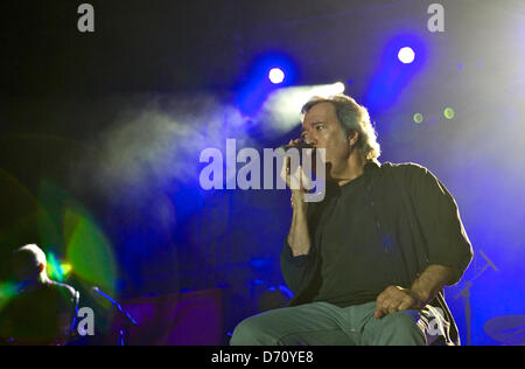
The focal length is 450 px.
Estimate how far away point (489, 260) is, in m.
4.672
